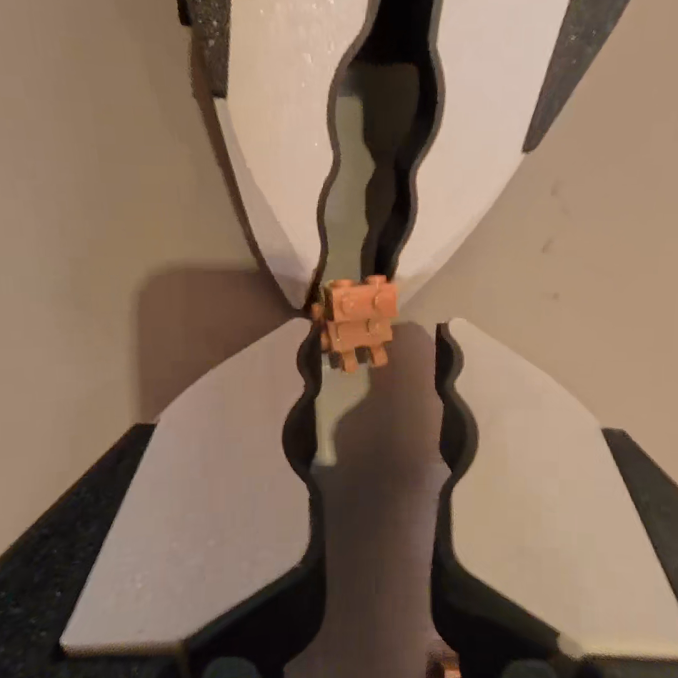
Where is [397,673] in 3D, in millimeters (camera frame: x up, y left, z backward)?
(-94, -17, -155)

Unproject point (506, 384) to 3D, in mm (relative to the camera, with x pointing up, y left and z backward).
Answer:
(-9, -31, -102)

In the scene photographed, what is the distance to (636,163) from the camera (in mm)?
191

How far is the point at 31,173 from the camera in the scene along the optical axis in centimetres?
17.9

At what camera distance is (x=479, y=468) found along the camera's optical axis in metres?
0.083

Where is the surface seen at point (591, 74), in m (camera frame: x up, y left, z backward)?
(0.090, -0.089, -0.197)

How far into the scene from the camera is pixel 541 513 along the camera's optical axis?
0.248ft

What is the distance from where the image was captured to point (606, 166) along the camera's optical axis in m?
0.191

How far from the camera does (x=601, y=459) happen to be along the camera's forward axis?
0.276ft

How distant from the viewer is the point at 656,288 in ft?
0.599

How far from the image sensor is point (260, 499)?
8.0cm

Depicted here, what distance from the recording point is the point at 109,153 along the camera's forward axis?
182 mm

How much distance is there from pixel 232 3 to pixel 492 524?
0.106 metres
